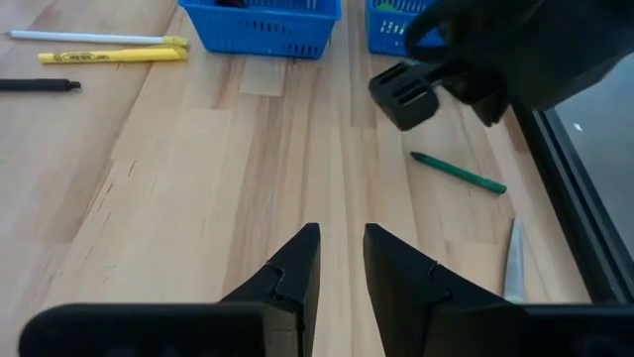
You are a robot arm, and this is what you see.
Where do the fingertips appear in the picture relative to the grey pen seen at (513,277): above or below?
Above.

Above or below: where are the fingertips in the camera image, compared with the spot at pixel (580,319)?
Above.

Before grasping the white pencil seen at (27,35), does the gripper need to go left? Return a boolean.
True

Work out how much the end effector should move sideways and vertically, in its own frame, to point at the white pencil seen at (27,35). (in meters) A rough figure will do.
Left by 0.30 m, then up by 0.08 m.

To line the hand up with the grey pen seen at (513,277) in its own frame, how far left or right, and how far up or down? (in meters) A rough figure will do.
Right by 0.14 m, then down by 0.10 m.

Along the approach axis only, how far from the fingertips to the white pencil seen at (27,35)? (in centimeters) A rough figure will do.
26 cm.

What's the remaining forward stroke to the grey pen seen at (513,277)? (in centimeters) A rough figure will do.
11 cm.

